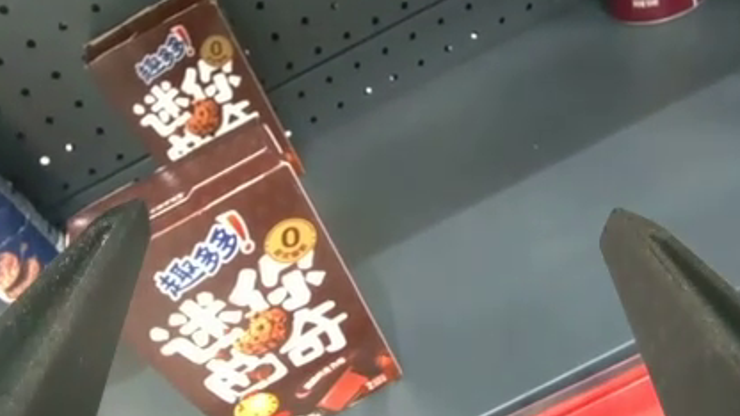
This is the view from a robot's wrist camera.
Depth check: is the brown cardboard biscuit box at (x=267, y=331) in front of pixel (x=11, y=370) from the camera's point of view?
No.
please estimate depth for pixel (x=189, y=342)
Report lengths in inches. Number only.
9.4
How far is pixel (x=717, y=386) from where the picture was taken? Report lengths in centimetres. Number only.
8.9
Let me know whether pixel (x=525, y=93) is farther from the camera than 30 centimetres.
Yes.
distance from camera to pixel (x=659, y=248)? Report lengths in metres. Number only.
0.108
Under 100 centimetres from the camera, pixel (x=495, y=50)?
Yes.
